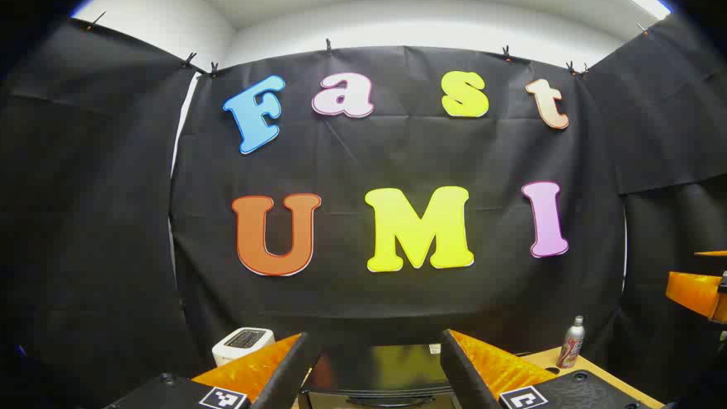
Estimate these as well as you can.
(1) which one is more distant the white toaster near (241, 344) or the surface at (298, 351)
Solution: The white toaster near (241, 344)
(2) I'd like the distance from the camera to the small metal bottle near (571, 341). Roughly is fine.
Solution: 42 cm
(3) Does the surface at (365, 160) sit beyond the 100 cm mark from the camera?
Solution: No
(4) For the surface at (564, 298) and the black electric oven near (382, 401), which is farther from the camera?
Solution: The surface at (564, 298)
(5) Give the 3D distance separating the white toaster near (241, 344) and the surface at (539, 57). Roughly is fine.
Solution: 173 cm
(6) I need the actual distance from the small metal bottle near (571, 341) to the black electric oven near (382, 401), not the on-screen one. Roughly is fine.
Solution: 52 cm
